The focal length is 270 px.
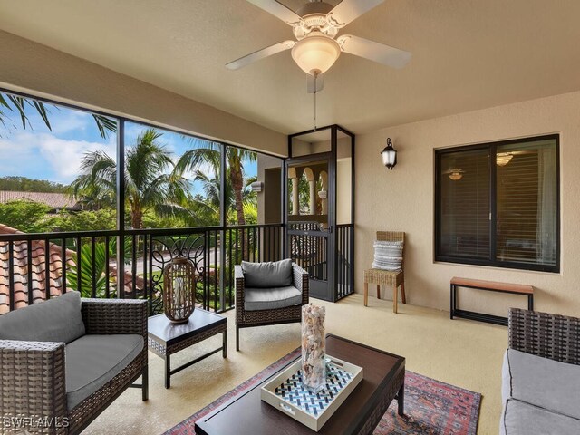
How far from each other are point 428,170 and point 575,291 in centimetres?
206

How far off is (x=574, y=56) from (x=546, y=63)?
165 millimetres

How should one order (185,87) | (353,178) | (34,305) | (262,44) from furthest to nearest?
(353,178)
(185,87)
(262,44)
(34,305)

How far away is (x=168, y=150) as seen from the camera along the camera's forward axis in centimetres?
554

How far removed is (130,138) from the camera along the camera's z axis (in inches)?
201

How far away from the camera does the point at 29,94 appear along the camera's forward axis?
2.09 m

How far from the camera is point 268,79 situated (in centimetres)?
262

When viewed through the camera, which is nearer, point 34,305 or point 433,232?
point 34,305

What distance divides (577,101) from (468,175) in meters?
1.23

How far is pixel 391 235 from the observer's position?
4.04 meters

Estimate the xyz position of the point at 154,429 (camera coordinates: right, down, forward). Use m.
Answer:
(-0.81, 1.26, 1.61)

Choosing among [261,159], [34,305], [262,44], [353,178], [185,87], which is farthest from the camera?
[261,159]

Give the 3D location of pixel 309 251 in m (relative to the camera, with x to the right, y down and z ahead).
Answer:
(0.31, 0.55, 4.34)

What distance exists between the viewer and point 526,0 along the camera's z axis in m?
1.64

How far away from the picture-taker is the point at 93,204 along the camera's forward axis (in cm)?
457

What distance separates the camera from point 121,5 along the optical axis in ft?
5.53

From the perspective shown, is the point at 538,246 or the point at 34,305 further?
the point at 538,246

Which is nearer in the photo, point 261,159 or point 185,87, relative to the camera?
point 185,87

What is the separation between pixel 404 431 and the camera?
1598 millimetres

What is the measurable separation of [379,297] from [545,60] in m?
3.26

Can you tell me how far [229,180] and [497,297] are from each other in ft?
18.0

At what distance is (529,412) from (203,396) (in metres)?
1.86

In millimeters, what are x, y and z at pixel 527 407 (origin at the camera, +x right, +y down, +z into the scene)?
(1046, 835, 1188)
